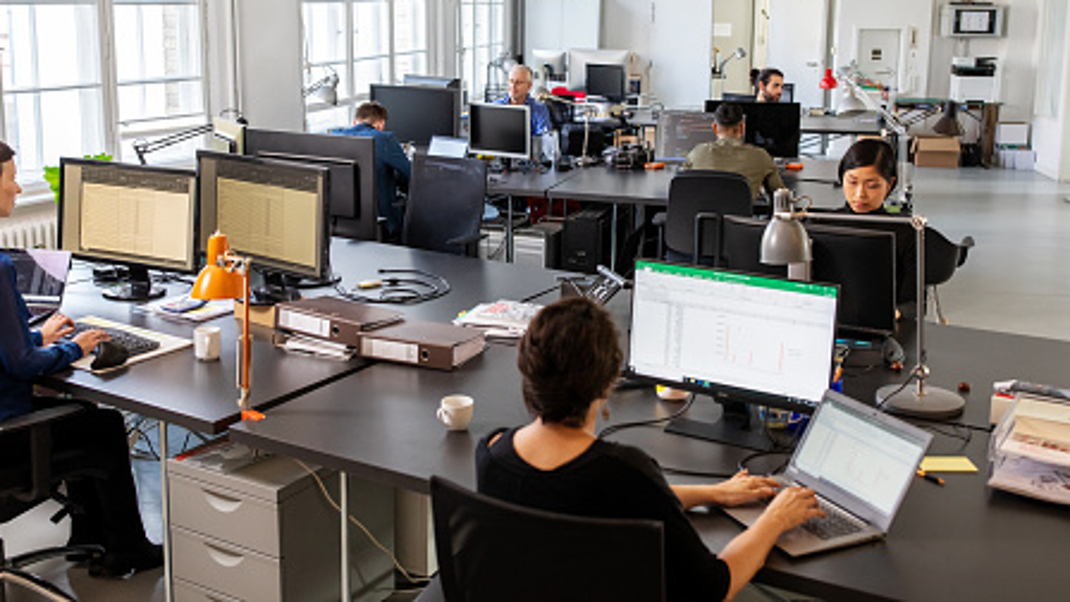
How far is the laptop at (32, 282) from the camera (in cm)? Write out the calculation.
Endpoints: (35, 248), (35, 324)
True span ≈ 25.1 cm
Span in pixels = 324 - 248 = 76 px
Focal length ≈ 1110 px
Depth = focal length · true span / span in pixels = 1110 · 25.1 / 76 = 366.6 cm
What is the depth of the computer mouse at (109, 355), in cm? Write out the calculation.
Endpoints: (94, 355), (129, 355)
True span ≈ 9.9 cm
Span in pixels = 129 - 94 = 35 px
Depth = focal length · true span / span in pixels = 1110 · 9.9 / 35 = 314.0 cm
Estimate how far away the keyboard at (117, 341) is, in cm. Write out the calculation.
Endpoints: (75, 326), (154, 350)
True span ≈ 24.5 cm
Span in pixels = √((154 - 75)² + (350 - 326)²) = 83 px
Depth = focal length · true span / span in pixels = 1110 · 24.5 / 83 = 327.7 cm
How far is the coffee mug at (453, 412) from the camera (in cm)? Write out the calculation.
Endpoints: (455, 394), (455, 431)
True span ≈ 8.9 cm
Span in pixels = 431 - 394 = 37 px
Depth = focal length · true span / span in pixels = 1110 · 8.9 / 37 = 267.0 cm
